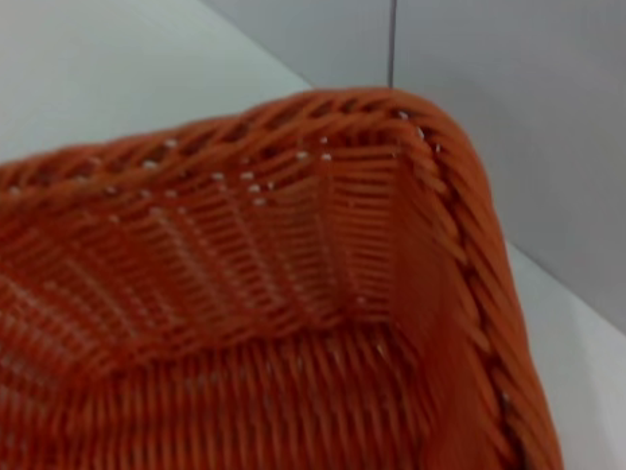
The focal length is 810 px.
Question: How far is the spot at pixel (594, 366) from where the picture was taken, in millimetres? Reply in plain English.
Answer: In this image, the depth of the spot at pixel (594, 366) is roughly 347mm.

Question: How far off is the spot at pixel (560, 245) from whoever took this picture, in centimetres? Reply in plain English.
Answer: In camera coordinates, the spot at pixel (560, 245) has a depth of 33.8cm.

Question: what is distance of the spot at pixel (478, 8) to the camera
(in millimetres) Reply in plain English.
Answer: The estimated depth of the spot at pixel (478, 8) from the camera is 271mm.

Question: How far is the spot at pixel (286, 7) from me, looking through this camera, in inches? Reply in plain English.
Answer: The depth of the spot at pixel (286, 7) is 14.7in.

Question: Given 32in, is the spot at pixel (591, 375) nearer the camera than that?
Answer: Yes

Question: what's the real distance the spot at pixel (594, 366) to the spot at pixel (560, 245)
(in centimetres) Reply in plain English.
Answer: Measured in 3D, the distance from the spot at pixel (594, 366) to the spot at pixel (560, 245) is 5.4cm.

